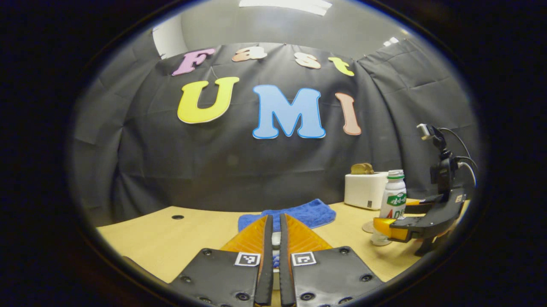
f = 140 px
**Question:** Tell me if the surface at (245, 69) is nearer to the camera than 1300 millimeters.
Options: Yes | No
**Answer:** Yes

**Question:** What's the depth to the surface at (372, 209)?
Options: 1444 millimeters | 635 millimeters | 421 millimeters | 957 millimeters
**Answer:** 421 millimeters

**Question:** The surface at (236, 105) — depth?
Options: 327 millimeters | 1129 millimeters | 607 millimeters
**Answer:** 607 millimeters

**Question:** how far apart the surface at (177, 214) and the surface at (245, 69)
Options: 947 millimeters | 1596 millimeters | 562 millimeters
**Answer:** 947 millimeters

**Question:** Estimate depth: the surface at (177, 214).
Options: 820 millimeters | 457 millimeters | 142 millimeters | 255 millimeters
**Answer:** 457 millimeters

